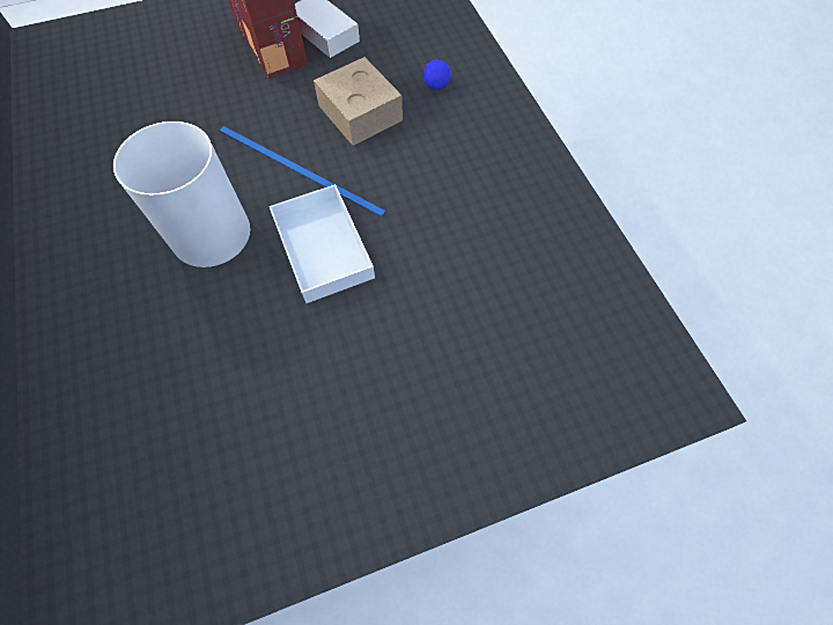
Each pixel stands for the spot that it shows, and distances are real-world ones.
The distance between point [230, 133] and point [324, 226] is 23.0 cm.
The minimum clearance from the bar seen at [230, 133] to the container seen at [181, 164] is 9.4 cm.
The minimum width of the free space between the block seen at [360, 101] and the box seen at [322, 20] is 8.5 cm.
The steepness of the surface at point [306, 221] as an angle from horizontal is 0 degrees.
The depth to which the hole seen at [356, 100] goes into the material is 0.4 cm.
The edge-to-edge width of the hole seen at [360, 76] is 2.5 cm.
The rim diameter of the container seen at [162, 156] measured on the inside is 10.3 cm.
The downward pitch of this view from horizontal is 64 degrees.
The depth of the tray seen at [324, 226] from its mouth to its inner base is 2.6 cm.
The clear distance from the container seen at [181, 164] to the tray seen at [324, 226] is 3.4 cm.
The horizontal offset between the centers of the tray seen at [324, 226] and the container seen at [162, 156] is 15.6 cm.
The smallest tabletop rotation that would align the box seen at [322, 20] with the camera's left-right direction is 49 degrees.
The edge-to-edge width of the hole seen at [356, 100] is 2.7 cm.
